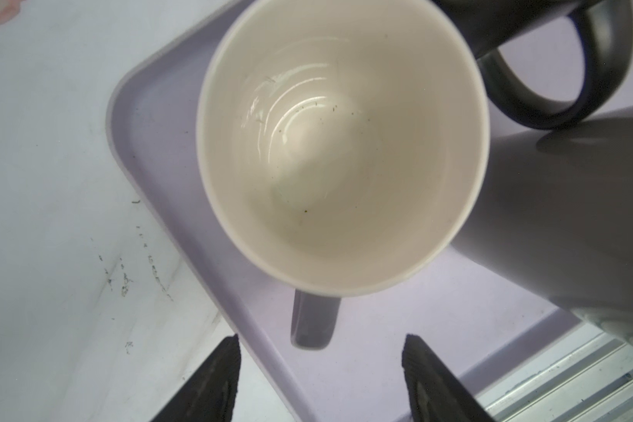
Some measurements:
What's the distance from my viewpoint to the purple-grey cup? -> 15.1 centimetres
In the gripper's frame, what's the up/down move from the current aim to the purple-grey cup? -> 5.1 centimetres up
Measure the sideways offset of the purple-grey cup from the jaws. -> 1.0 centimetres to the right
